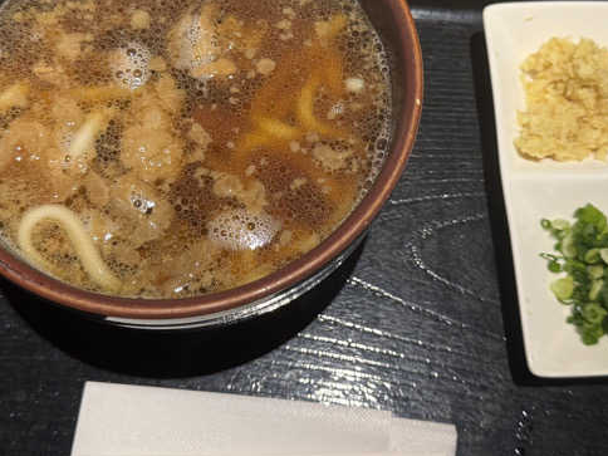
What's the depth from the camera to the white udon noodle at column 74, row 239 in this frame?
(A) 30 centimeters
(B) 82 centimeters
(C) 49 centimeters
(A) 30 centimeters
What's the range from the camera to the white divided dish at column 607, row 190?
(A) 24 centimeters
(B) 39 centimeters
(B) 39 centimeters
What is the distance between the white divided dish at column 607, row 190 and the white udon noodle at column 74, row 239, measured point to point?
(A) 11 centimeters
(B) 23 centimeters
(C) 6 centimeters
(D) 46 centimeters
(B) 23 centimeters
